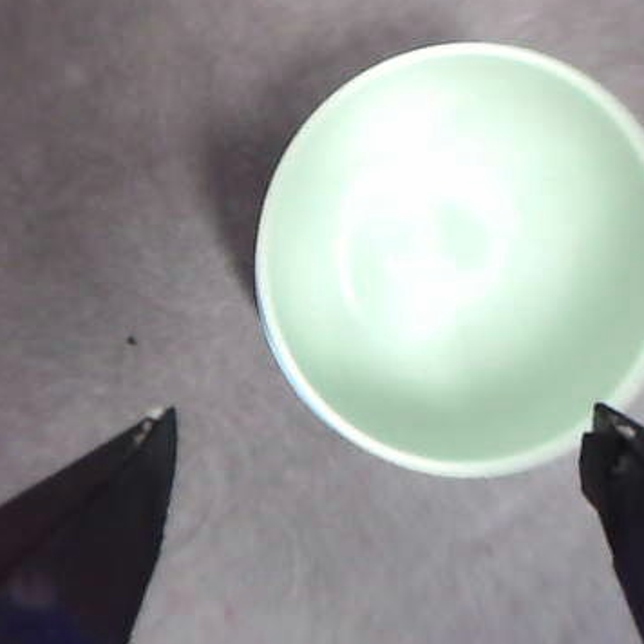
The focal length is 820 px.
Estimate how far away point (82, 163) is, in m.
0.326
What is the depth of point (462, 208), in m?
0.346
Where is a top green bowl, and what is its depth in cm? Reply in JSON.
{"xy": [469, 259], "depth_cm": 34.6}
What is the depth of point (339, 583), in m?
0.326
